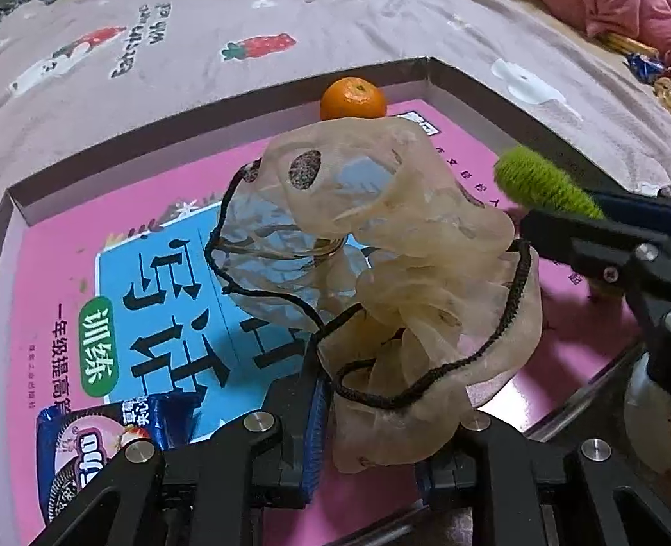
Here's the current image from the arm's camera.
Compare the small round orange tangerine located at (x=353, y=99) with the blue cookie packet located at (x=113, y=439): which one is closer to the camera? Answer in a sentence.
The blue cookie packet is in front.
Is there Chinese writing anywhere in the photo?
Yes, there is Chinese writing on the printed cover in the tray.
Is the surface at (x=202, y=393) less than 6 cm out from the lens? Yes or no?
No.
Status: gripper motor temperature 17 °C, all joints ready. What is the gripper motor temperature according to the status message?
The gripper motor temperature is 17 °C.
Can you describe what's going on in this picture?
Black gripper jaws are in front of a bunched-up piece of sheer beige fabric with dark edging, above a shallow tray with a pink and blue printed cover in it. A small orange fruit and a blue snack packet are also in the tray, and a fuzzy green object is near the gripper parts on the right. The tray rests on a pale cloth printed with strawberries.
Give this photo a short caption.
Gripper with sheer beige fabric over a tray
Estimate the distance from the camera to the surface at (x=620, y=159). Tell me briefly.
22.6 cm, roughly.
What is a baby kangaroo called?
A joey
